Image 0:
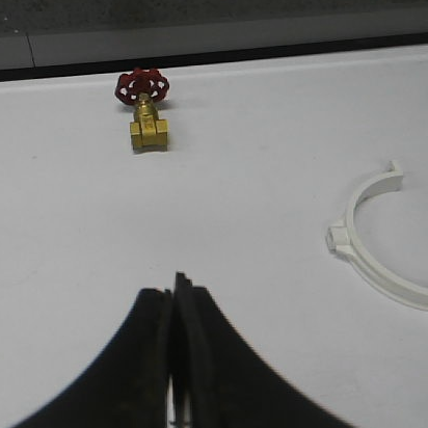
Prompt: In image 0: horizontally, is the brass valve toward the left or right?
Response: left

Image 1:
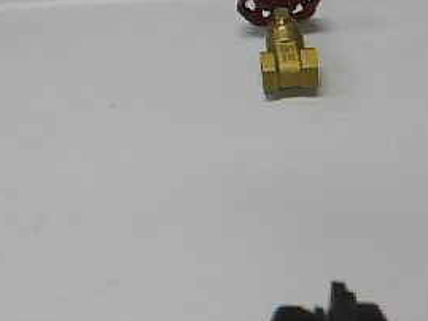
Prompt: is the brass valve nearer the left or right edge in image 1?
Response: right

